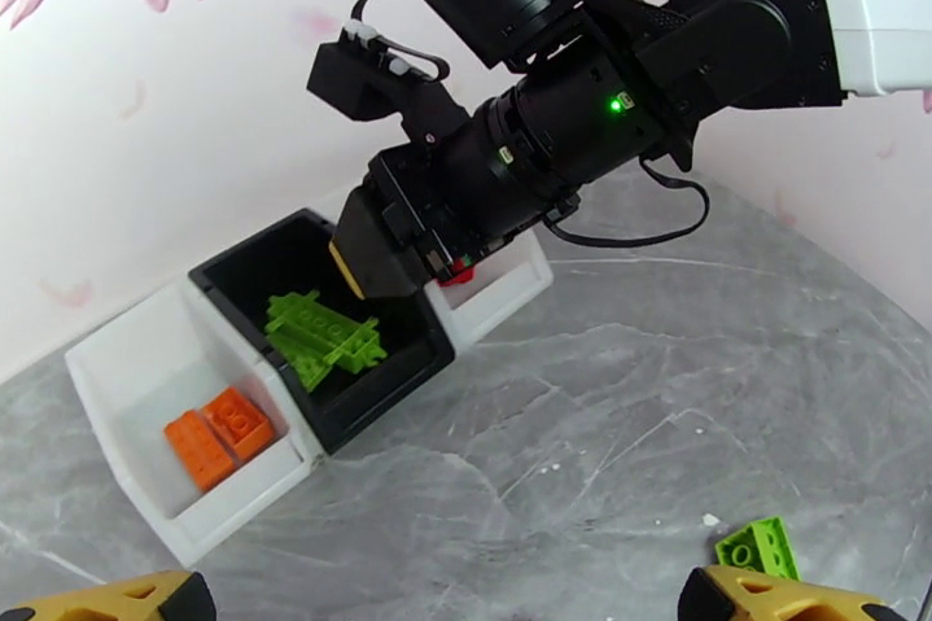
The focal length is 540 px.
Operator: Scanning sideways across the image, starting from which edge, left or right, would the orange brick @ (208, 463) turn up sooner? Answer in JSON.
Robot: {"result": "left"}
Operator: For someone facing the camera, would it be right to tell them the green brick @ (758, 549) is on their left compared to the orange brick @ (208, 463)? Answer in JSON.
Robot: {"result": "yes"}
